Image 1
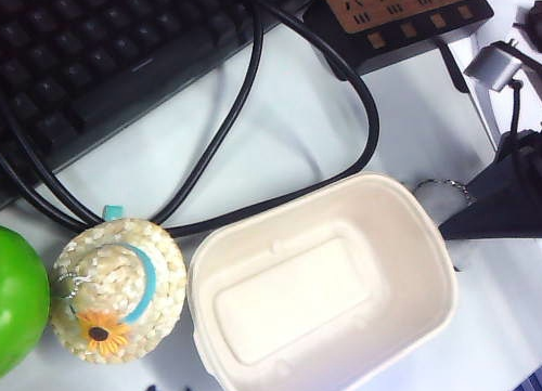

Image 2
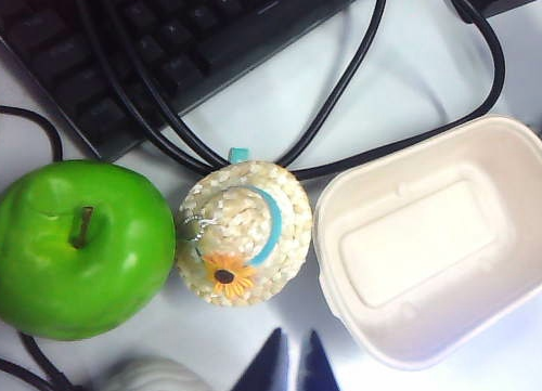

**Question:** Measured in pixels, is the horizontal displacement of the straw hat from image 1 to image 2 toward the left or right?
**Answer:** Right

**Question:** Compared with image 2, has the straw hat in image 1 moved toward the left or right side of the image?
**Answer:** Left

